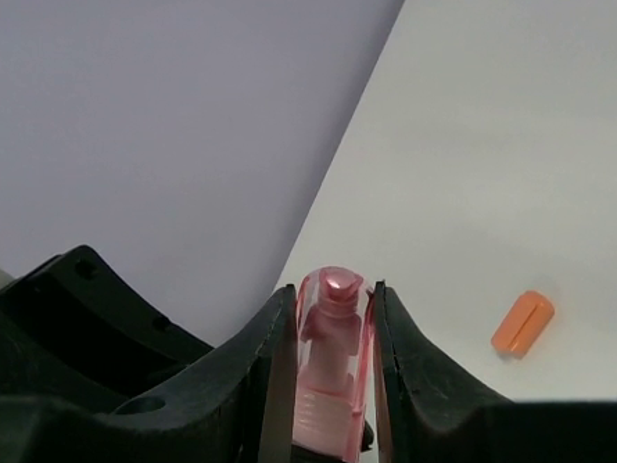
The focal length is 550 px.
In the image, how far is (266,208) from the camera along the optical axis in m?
0.675

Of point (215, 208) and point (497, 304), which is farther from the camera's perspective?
point (215, 208)

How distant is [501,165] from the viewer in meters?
0.424

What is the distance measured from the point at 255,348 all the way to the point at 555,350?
28.4 centimetres

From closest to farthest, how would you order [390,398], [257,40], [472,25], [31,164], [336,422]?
1. [390,398]
2. [336,422]
3. [472,25]
4. [31,164]
5. [257,40]

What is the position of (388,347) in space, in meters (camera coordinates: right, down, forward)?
(0.015, 0.022, 0.102)

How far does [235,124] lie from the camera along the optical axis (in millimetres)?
636

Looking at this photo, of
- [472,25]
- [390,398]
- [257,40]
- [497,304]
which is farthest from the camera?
[257,40]

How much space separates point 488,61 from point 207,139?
31.5cm

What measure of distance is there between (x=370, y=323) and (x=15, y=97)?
1.684 ft

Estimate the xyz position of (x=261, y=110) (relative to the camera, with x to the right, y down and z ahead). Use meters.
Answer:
(-0.054, -0.141, 0.646)

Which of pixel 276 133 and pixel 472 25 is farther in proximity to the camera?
pixel 276 133

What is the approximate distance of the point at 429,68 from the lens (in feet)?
1.829

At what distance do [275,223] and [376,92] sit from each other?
0.200m

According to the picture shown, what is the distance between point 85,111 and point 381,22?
36.6 cm

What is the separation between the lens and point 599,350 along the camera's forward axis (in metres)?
0.306

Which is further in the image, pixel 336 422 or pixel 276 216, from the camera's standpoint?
pixel 276 216

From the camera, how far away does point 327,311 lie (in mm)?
147

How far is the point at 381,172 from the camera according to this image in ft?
1.848

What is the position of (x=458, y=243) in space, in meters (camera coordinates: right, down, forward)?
(0.121, 0.009, 0.433)

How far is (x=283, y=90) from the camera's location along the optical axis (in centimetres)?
65.1

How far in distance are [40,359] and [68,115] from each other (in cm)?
45.7

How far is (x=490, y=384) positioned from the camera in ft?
1.186
